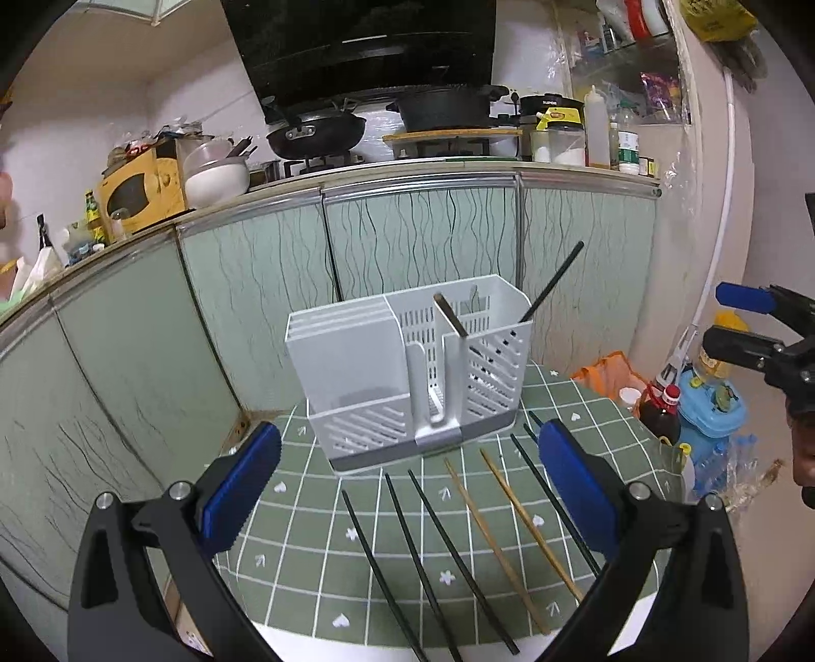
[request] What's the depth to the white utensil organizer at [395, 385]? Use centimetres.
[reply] The depth is 30.7 cm.
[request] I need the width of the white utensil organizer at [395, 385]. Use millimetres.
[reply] Looks like 235 mm.
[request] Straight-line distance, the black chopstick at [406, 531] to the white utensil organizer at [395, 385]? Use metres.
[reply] It comes to 0.154 m.
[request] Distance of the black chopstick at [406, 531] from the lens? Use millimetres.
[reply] Looks like 275 mm.
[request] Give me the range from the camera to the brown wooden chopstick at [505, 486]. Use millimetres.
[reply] 308 mm, roughly.
